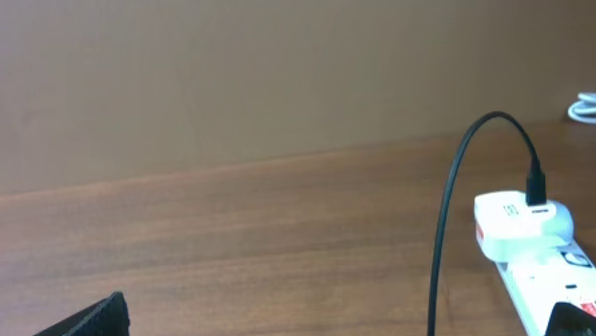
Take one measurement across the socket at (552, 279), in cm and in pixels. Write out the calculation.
Real size ≈ 6.9 cm
Opposite edges: (512, 302), (589, 259)
Apparent size = √((589 − 512)² + (302 − 259)²) = 88 px
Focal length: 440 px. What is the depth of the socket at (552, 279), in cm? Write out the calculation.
Distance = focal length × real size ÷ apparent size = 440 × 6.9 ÷ 88 = 34.5 cm
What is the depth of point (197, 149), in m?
0.64
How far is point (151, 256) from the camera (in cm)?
45.9
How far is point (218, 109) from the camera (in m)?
0.61
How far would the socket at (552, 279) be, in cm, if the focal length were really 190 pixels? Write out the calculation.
Distance = focal length × real size ÷ apparent size = 190 × 6.9 ÷ 88 = 14.9 cm
